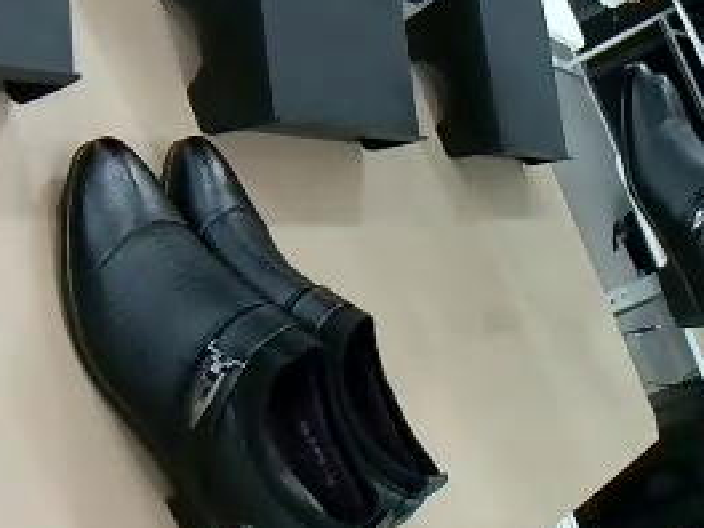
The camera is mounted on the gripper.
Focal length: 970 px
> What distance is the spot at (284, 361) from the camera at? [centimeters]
48.4 centimeters
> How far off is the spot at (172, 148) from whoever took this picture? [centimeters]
60.6 centimeters
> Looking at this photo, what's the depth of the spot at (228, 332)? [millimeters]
494 millimeters
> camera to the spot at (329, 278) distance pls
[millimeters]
736 millimeters
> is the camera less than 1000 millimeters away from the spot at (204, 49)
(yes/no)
yes
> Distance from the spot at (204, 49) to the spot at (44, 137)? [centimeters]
17.9 centimeters
